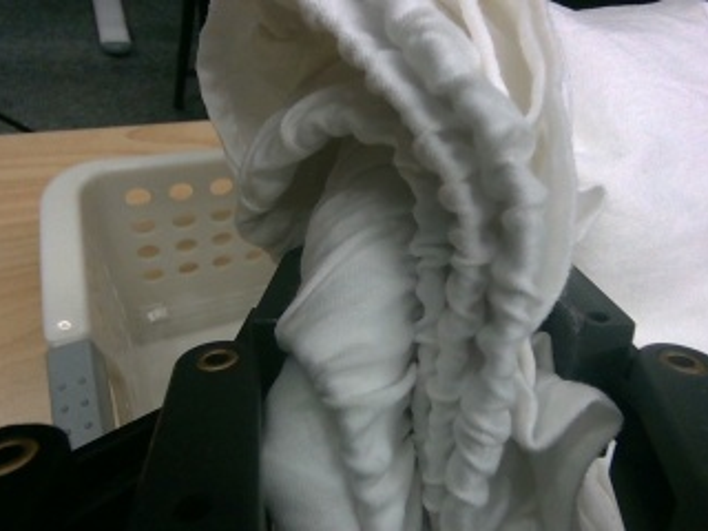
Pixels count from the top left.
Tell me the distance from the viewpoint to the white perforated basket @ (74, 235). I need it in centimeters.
15 cm
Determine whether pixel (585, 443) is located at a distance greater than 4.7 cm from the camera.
yes
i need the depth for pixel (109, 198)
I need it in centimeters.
17 cm
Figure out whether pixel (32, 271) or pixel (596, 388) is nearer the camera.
pixel (596, 388)
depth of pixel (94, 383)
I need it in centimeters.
13 cm
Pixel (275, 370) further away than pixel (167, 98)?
no
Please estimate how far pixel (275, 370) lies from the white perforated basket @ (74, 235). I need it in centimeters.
11 cm
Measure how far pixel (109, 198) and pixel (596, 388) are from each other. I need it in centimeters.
17 cm
